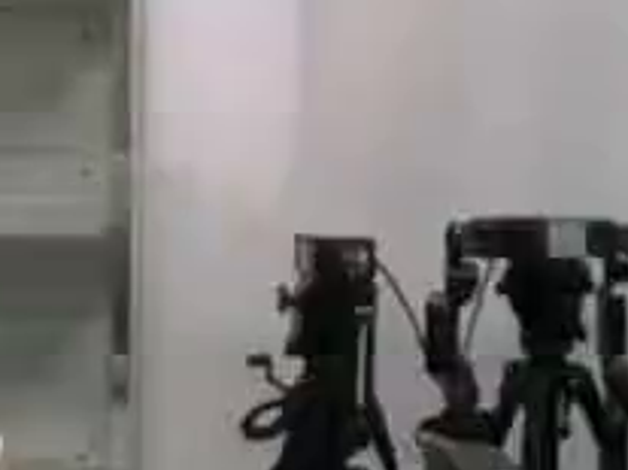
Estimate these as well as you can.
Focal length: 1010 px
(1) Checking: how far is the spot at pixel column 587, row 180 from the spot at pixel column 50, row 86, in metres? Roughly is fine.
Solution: 0.9
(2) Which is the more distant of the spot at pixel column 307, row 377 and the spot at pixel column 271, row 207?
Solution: spot at pixel column 271, row 207
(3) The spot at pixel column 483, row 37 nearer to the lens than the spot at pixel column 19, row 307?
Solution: Nope
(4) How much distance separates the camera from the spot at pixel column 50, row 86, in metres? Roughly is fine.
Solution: 1.4
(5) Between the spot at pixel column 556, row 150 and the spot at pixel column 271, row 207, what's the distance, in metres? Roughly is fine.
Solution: 0.5
